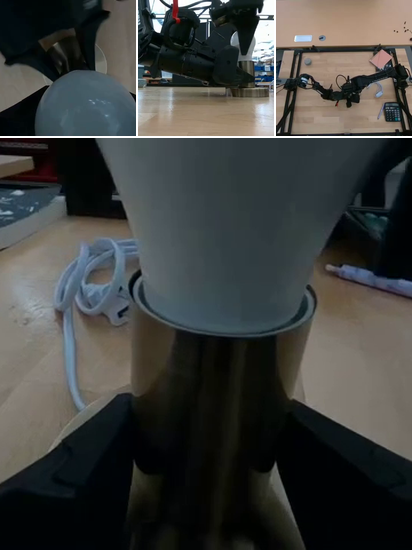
Q1. Say whether the brass socket seen at [215, 423] is less than 5.5 cm from the pincer tips. Format: JSON
A1. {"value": true}

